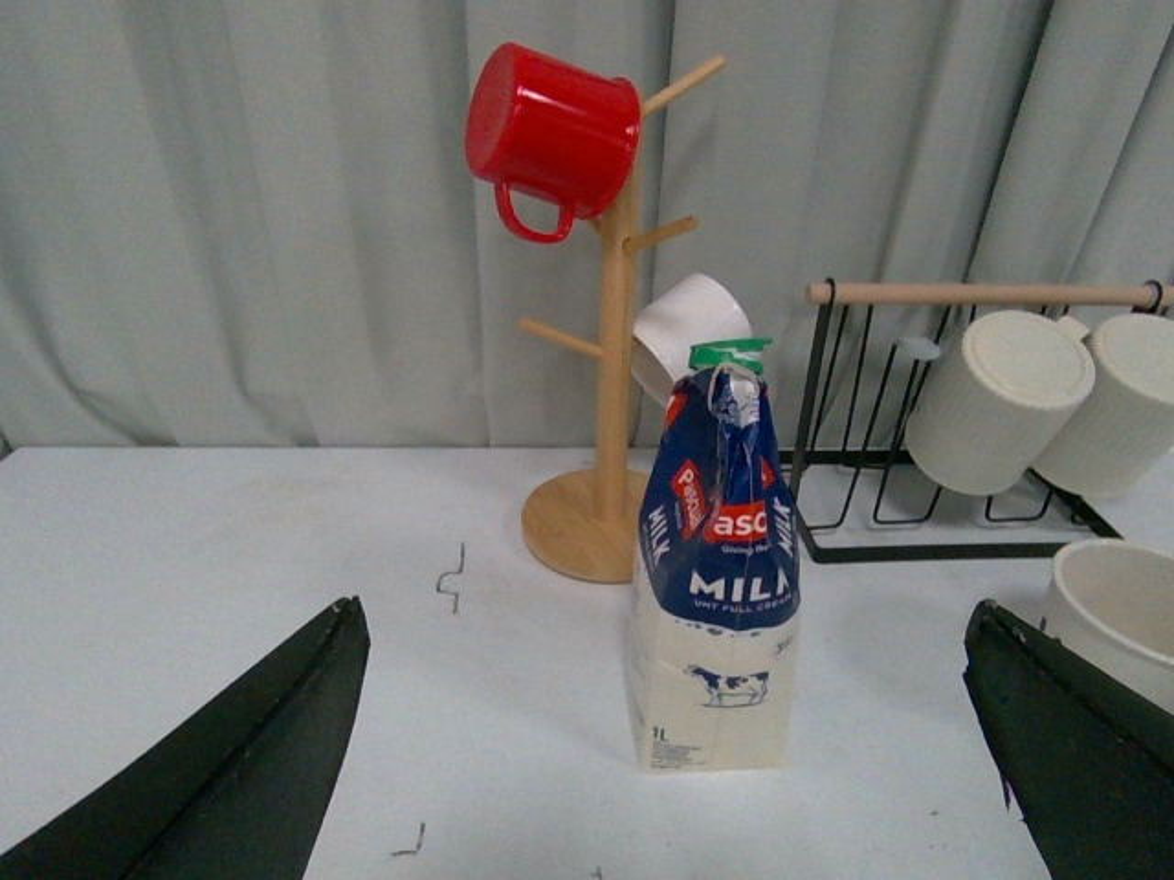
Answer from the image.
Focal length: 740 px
Question: To grasp the cup at [553, 129], what opening width is needed (millimetres)?
Answer: Roughly 88 mm.

Question: Range to the cup at [553, 129] (millimetres)?
Answer: Its depth is about 356 mm.

